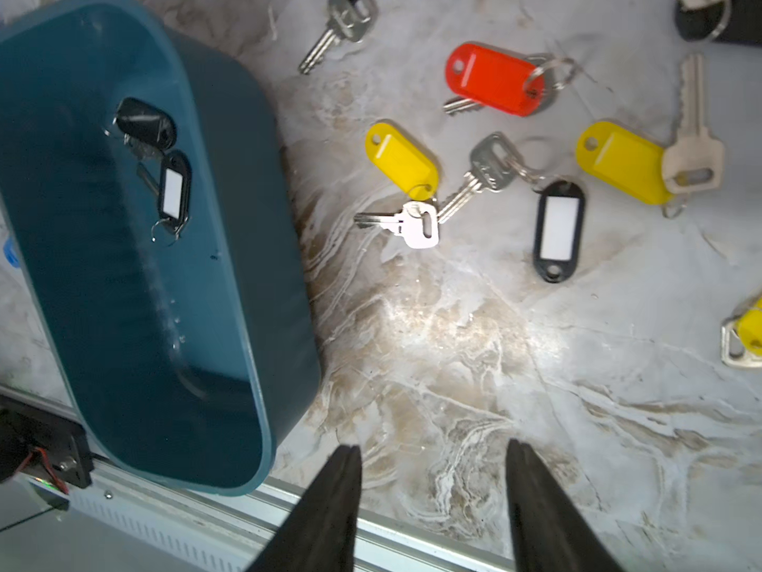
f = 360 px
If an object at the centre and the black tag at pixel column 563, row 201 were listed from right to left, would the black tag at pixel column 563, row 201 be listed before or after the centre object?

before

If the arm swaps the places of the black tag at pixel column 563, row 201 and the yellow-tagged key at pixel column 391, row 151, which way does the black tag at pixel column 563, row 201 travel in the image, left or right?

left

